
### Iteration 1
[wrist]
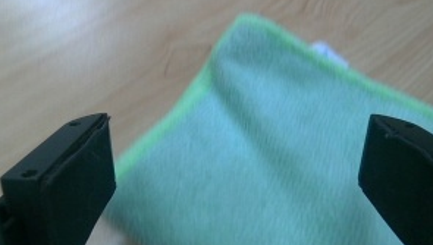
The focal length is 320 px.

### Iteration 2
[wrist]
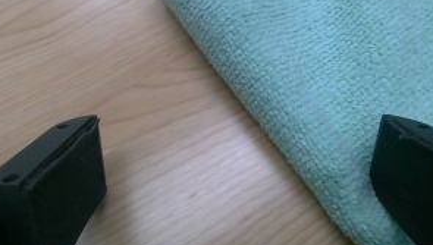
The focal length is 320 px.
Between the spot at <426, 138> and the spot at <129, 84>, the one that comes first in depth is the spot at <426, 138>.
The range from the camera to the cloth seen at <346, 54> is 4.2 inches.
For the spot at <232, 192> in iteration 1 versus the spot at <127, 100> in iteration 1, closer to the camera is the spot at <232, 192> in iteration 1.
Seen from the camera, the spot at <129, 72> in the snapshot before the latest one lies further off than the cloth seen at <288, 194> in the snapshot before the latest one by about 1.2 inches.
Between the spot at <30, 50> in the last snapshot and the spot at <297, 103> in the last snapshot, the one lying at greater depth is the spot at <30, 50> in the last snapshot.
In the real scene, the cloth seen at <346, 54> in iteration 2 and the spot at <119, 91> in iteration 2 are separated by 3.1 inches, point to point.
